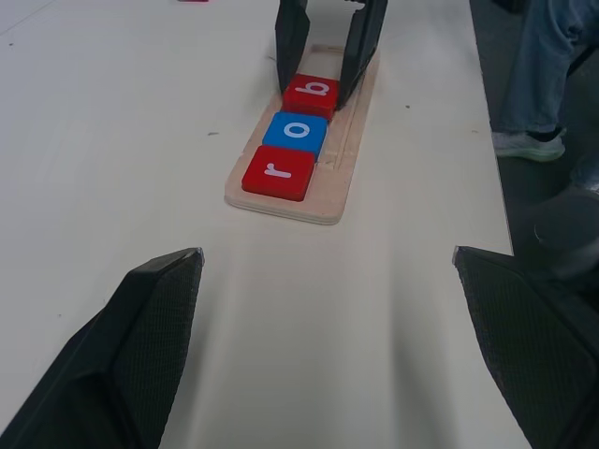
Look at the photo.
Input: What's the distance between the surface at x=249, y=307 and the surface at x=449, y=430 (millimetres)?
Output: 89 millimetres.
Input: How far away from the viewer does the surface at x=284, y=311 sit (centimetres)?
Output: 15.9 centimetres.
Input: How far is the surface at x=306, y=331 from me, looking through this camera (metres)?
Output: 0.153 metres.
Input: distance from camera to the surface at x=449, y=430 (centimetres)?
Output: 13.1 centimetres.
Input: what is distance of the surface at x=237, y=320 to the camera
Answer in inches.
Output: 6.1 inches.
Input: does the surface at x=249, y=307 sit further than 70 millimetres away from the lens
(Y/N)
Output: Y.
